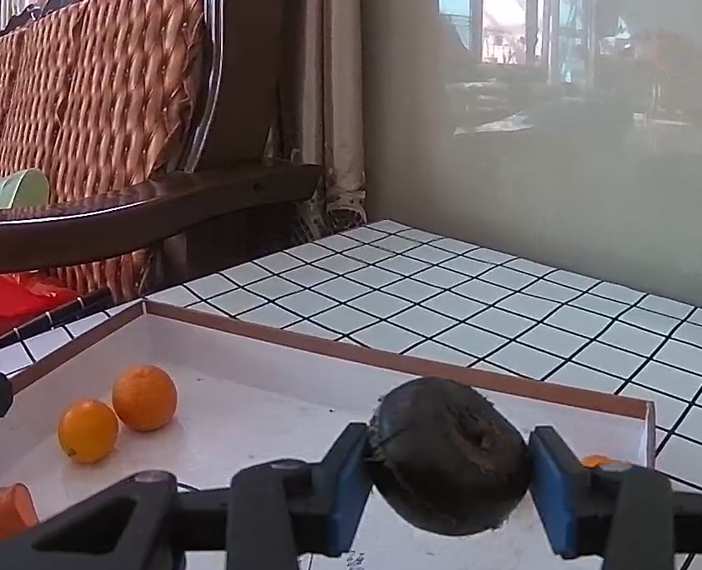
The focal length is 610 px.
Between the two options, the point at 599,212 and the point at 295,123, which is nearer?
the point at 599,212

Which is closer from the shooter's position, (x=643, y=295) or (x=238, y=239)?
(x=643, y=295)

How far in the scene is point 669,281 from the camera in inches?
20.77

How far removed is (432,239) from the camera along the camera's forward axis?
66.5 cm

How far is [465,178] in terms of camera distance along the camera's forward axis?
682 millimetres

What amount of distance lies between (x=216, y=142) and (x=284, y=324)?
0.975ft

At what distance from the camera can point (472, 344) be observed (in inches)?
17.58

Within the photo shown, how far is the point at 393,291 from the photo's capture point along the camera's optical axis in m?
0.543

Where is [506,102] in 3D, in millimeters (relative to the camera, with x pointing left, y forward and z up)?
(-158, 617, 192)

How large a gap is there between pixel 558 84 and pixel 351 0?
0.921ft

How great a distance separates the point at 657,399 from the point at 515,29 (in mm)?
408

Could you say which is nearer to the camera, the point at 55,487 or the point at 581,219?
the point at 55,487

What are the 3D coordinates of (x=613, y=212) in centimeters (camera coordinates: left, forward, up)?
(-24.9, 55.8, 7.1)

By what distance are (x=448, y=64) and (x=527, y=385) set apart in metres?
0.461

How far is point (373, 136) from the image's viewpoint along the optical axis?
0.771m

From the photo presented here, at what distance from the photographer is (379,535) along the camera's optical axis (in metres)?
0.270

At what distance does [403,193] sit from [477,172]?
11.7 cm

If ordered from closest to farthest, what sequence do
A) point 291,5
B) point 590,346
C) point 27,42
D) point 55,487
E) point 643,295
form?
point 55,487 → point 590,346 → point 643,295 → point 291,5 → point 27,42

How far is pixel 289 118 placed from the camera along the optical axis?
30.35 inches

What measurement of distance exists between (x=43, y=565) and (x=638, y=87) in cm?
57.4

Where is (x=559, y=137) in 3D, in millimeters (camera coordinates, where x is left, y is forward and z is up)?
(-203, 581, 147)

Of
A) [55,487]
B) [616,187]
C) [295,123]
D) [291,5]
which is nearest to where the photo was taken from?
[55,487]

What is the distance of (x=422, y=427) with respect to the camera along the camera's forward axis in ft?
0.425
